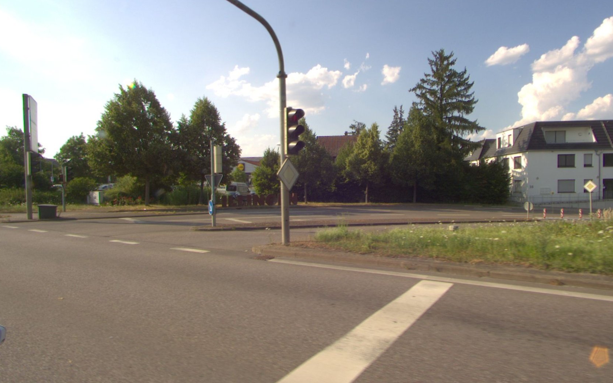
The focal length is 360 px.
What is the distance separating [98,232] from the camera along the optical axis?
13.8 metres

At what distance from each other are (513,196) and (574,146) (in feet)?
28.5

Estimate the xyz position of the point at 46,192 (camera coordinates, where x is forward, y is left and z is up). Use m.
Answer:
(35.49, 24.61, -0.03)

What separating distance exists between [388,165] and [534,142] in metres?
18.7

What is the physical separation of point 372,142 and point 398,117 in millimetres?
26872

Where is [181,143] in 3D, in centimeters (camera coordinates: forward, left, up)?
(3054, 1036, 384)

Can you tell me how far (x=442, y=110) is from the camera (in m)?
43.2

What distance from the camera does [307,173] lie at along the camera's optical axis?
34138mm

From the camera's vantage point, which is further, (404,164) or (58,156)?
(58,156)

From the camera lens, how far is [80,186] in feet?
123

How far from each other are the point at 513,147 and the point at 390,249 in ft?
153

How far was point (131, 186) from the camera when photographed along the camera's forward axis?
36966 millimetres

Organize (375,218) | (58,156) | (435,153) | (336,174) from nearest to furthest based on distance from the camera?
1. (375,218)
2. (336,174)
3. (435,153)
4. (58,156)

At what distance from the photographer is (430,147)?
37.2 meters

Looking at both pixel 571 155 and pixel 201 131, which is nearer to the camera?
pixel 201 131

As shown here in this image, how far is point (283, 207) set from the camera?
32158 mm

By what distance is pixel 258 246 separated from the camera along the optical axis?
919 cm

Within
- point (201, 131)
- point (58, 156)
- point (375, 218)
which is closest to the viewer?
point (375, 218)

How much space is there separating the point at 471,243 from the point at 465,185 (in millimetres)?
36840

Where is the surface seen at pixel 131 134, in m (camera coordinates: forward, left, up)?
(31.79, 15.07, 4.77)

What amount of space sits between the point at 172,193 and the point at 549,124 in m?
44.4

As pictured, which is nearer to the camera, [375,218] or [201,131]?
[375,218]

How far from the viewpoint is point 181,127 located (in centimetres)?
3111
